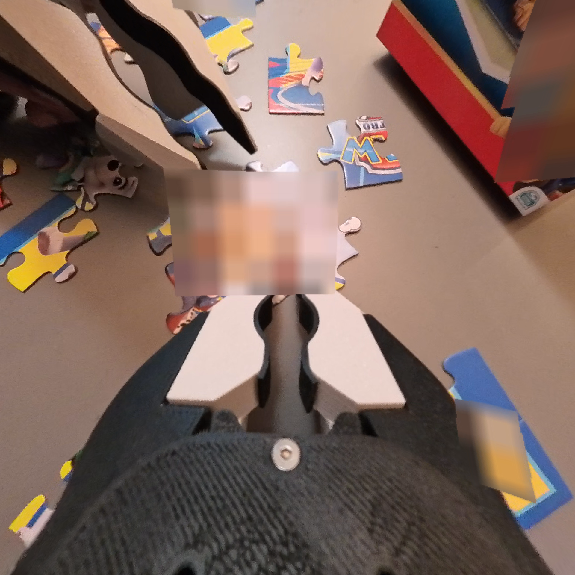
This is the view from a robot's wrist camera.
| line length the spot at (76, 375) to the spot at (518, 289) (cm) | 28.3 |
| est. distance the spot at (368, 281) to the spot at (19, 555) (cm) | 23.8 |
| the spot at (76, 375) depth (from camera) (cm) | 14.3 |
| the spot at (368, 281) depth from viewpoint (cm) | 16.0 |
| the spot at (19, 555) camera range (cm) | 12.2 |
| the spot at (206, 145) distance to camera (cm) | 18.2 |
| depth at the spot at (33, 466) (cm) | 13.1 |
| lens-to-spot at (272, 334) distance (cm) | 15.1 |
